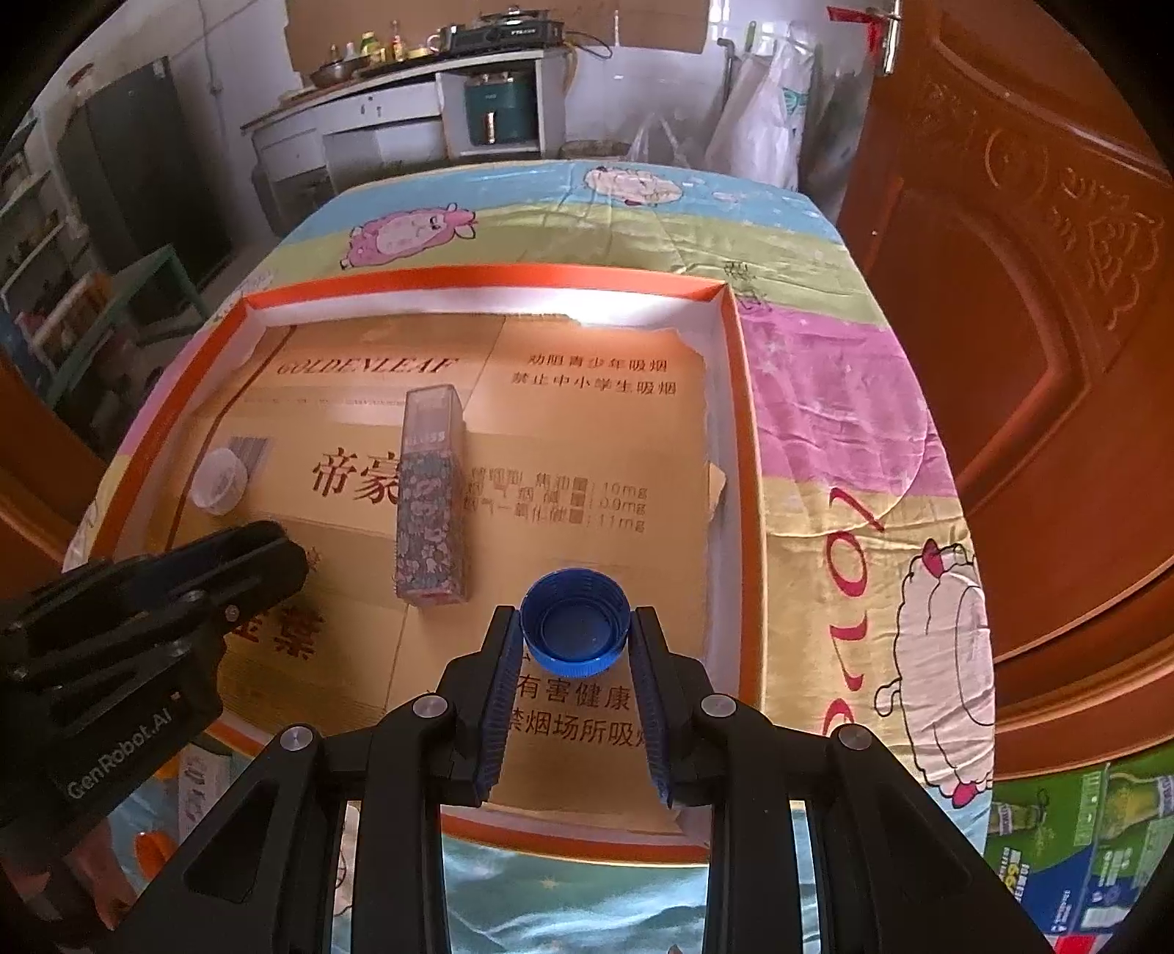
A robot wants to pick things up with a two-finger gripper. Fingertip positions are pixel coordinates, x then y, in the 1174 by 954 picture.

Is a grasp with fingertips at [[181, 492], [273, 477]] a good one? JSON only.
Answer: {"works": true}

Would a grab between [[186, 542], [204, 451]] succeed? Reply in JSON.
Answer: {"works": false, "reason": "slips"}

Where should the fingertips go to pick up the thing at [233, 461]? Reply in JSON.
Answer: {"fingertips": [[191, 530], [255, 444]]}

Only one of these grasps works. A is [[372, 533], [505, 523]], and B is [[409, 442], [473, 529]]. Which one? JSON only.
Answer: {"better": "A", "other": "too_narrow"}

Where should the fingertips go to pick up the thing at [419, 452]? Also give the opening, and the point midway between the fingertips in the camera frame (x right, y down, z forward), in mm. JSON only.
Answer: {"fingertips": [[383, 504], [494, 491]], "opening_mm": 43, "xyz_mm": [-52, -2, 160]}

